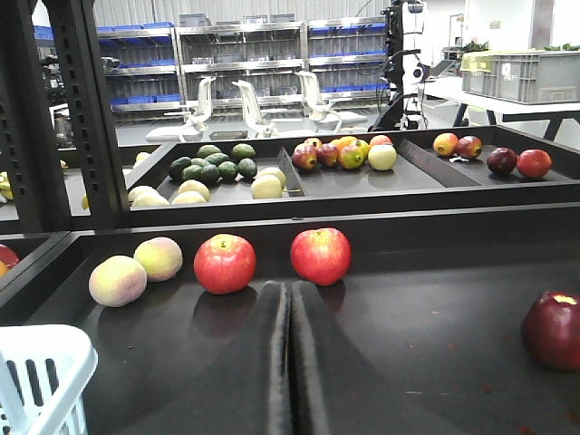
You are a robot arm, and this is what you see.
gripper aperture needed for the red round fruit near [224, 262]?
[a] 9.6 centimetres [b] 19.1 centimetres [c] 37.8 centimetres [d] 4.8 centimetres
a
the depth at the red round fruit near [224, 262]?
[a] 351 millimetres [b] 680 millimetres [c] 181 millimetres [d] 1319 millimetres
b
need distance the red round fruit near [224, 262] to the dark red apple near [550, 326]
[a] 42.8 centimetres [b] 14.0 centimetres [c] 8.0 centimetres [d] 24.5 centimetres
a
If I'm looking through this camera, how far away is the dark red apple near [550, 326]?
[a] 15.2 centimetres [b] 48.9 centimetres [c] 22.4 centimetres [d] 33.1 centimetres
b
